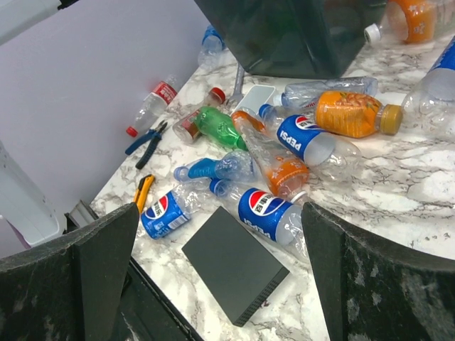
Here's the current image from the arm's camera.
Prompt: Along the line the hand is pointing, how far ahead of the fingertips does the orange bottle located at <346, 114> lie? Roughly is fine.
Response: Around 10 inches

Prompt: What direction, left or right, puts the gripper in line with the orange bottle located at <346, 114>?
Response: Right

